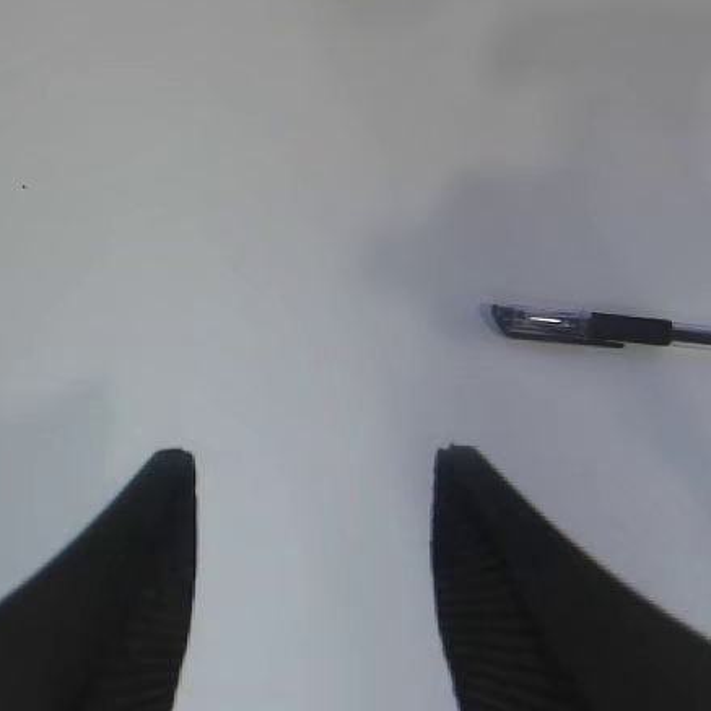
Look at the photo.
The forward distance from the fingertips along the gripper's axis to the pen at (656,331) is 18.8 centimetres.
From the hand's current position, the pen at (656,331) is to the right.
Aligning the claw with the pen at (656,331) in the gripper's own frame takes 13.6 centimetres to the right and 5.4 centimetres down.
